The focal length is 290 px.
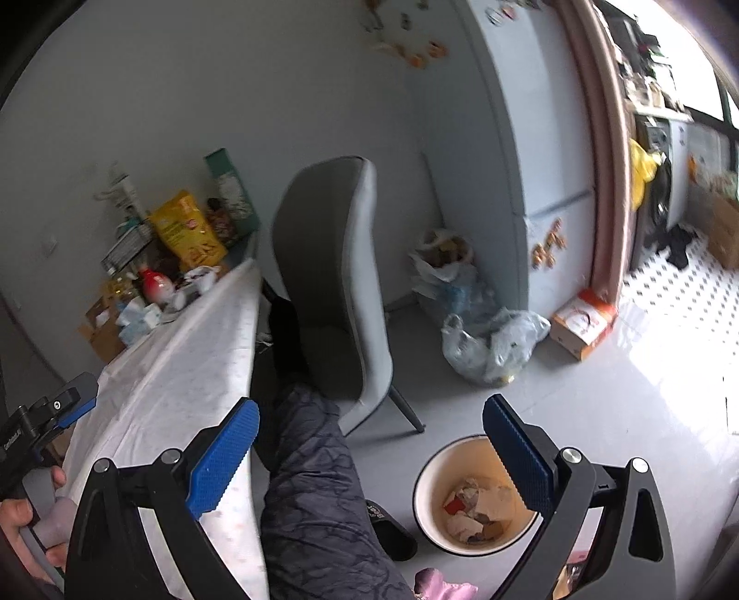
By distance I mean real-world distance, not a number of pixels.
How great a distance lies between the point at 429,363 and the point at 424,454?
1.317ft

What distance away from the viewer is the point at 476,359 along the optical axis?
37.32 inches

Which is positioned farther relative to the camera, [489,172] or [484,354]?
[484,354]

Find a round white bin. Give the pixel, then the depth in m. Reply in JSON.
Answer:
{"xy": [419, 488], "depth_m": 0.457}

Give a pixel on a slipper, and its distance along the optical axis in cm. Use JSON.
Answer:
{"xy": [387, 522], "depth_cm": 68.1}

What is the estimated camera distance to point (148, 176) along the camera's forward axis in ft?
2.54

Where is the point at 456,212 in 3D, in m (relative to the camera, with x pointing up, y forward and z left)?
(0.425, 1.067, -0.354)

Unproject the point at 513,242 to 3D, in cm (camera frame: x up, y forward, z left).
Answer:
(23.9, 81.3, -46.5)

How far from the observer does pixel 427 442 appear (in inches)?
35.87

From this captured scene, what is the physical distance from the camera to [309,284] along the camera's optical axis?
790mm

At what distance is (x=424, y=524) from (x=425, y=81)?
1.20m

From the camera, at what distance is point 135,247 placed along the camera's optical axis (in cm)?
79.4

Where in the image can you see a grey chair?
[336,276]

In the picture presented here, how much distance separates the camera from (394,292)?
1.39m

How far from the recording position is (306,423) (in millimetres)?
517

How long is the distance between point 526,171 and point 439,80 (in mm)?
397

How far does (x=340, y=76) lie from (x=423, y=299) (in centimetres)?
104.6

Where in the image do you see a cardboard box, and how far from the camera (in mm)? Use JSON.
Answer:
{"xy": [583, 323], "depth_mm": 884}

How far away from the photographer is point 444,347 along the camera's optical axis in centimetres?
99.7

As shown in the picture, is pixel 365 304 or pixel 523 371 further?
pixel 523 371

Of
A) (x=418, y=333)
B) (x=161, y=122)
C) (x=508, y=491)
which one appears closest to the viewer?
(x=508, y=491)
